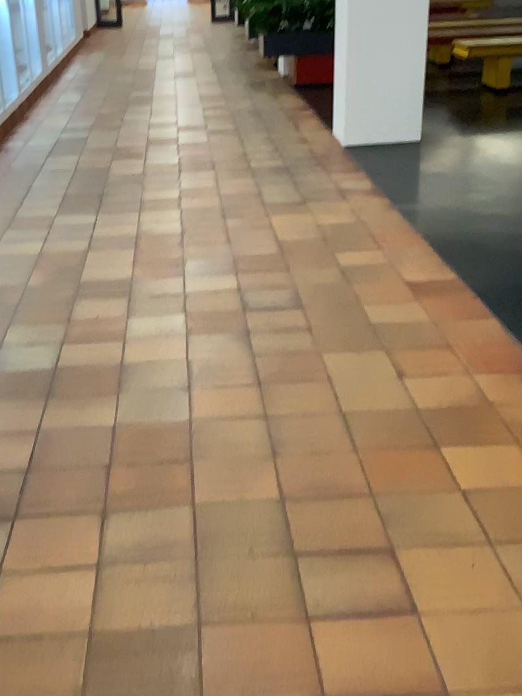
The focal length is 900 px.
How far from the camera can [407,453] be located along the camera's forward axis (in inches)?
110

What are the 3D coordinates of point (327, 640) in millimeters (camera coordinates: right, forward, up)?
(148, 2016, -653)

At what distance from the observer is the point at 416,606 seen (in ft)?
6.92

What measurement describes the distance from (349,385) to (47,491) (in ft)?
3.77

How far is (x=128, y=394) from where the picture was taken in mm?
3176

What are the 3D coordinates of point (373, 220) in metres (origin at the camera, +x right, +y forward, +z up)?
(0.60, 4.86, 0.68)

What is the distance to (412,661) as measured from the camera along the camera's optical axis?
1958mm

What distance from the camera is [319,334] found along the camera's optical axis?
142 inches

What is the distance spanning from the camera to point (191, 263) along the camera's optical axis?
14.3 ft

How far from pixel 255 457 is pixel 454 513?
0.62m

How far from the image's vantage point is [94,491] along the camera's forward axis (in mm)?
2599

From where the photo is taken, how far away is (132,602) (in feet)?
7.04

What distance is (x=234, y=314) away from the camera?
381 cm

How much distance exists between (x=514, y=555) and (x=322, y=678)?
2.18ft

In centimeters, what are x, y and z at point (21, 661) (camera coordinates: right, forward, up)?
(-53, 197, -70)
